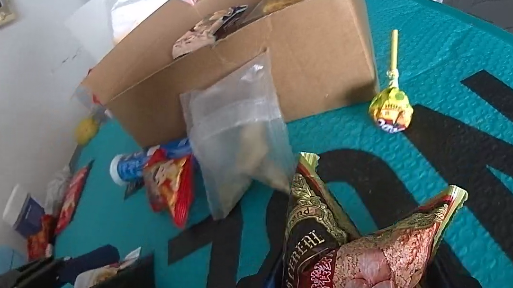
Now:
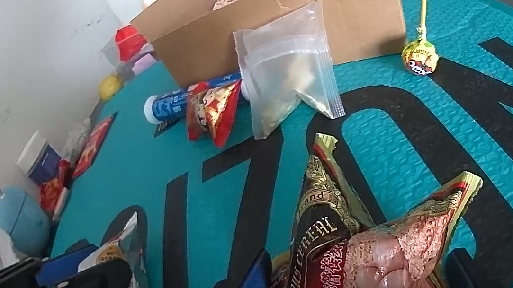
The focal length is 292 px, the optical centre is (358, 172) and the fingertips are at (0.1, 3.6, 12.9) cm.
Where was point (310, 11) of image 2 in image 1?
[258, 67]
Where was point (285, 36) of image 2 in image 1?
[231, 103]
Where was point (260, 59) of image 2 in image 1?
[206, 133]
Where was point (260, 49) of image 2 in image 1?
[206, 121]
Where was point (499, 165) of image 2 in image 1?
[483, 256]
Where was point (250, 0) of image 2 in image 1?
[195, 56]
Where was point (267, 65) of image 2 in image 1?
[215, 139]
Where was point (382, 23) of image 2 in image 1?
[346, 69]
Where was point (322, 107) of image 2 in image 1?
[279, 184]
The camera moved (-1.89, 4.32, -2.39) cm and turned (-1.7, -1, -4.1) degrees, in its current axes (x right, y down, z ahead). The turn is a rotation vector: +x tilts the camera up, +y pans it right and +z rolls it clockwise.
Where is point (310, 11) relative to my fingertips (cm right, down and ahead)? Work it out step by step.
In image 1: (258, 67)
Lens distortion: too large to triangulate
Depth by eye ≈ 18.8 cm
Right of the camera ≈ -3.5 cm
Down from the camera ≈ -11.8 cm
From the fingertips = (right, down, depth) - fingertips = (-3.5, -11.8, 18.8) - (0.1, 3.6, 12.9) = (-3.6, -15.4, 5.9) cm
If I closed now, would that point be between the fingertips? no
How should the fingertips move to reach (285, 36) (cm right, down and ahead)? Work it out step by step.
In image 1: (231, 103)
Lens distortion: too large to triangulate
Depth by eye ≈ 18.2 cm
Right of the camera ≈ -5.1 cm
Down from the camera ≈ -9.4 cm
From the fingertips = (right, down, depth) - fingertips = (-5.1, -9.4, 18.2) - (0.1, 3.6, 12.9) = (-5.2, -13.0, 5.3) cm
If I closed now, would that point be between the fingertips? no
